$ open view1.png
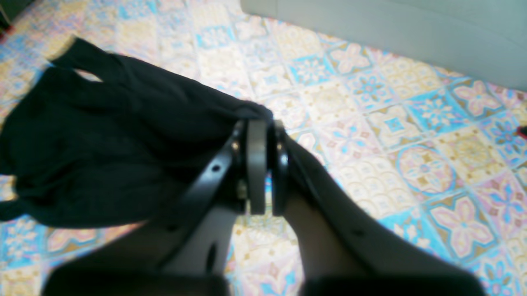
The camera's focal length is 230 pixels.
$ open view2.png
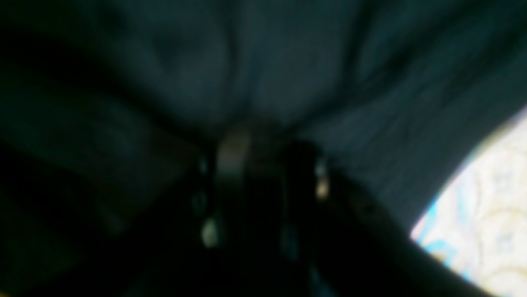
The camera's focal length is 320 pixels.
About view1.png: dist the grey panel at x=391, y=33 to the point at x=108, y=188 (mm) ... 572
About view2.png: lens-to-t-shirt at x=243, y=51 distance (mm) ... 105
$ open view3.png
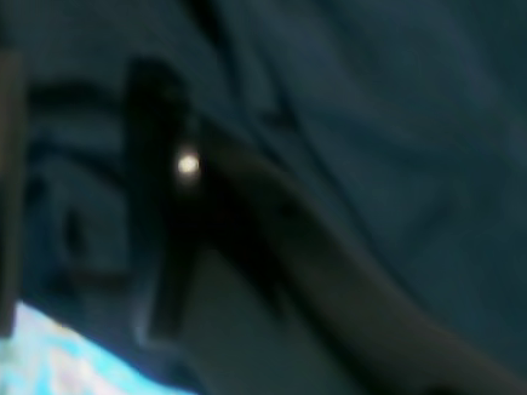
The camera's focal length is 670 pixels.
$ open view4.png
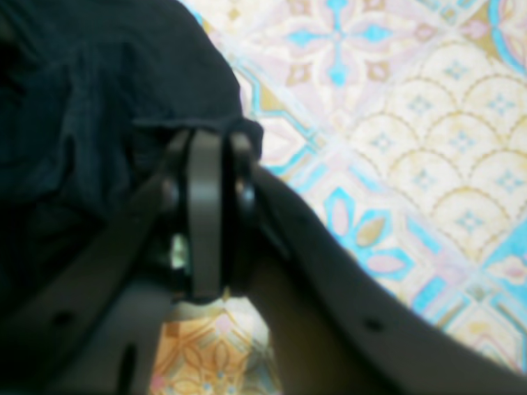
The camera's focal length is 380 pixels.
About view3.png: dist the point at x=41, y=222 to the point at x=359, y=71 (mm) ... 110
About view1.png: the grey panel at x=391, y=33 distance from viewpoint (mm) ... 457
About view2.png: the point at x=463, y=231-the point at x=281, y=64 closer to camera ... point at x=281, y=64
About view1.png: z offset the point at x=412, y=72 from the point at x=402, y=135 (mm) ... 75
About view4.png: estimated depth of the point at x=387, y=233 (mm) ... 202
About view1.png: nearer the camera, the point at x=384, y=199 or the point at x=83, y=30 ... point at x=384, y=199
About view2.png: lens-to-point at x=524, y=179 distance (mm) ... 136
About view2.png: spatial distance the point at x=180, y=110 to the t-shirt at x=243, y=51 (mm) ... 28
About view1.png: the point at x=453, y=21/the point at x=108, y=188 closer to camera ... point at x=108, y=188
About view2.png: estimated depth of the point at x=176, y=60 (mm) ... 103
